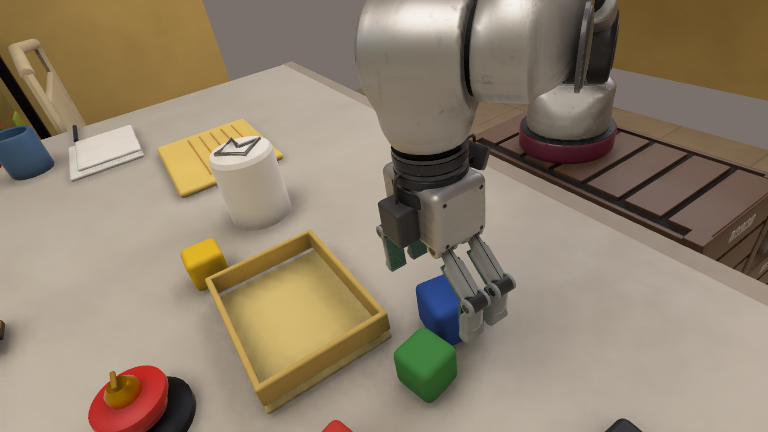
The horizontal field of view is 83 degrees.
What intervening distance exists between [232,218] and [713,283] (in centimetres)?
69.3

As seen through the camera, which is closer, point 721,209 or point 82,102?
point 721,209

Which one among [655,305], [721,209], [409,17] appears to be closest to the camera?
[409,17]

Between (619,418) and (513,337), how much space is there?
12.5 centimetres

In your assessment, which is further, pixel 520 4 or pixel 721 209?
pixel 721 209

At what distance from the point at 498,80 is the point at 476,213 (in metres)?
0.13

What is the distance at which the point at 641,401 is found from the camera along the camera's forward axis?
1.379ft

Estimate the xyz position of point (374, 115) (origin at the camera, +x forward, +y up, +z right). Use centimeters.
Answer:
(105.8, 24.3, -2.3)

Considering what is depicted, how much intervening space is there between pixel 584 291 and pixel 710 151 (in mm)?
2343

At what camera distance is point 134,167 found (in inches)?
39.61

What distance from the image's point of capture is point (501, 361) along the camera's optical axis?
0.47m

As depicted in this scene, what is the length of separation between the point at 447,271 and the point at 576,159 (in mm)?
558

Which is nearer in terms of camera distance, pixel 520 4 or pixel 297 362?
pixel 520 4

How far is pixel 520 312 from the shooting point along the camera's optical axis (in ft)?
1.72

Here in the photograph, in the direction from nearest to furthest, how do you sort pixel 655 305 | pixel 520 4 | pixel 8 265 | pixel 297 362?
pixel 520 4 → pixel 297 362 → pixel 655 305 → pixel 8 265

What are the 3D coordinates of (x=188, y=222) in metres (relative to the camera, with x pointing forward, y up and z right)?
(0.786, -0.012, -0.351)

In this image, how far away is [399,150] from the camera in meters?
0.34

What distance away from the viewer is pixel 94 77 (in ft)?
6.97

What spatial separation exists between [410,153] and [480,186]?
0.07m

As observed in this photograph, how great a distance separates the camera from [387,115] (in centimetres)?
31.7

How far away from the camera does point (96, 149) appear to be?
1.08 m

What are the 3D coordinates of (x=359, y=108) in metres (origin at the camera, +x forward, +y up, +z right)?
(1.106, 0.272, -0.062)

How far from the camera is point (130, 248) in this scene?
745mm
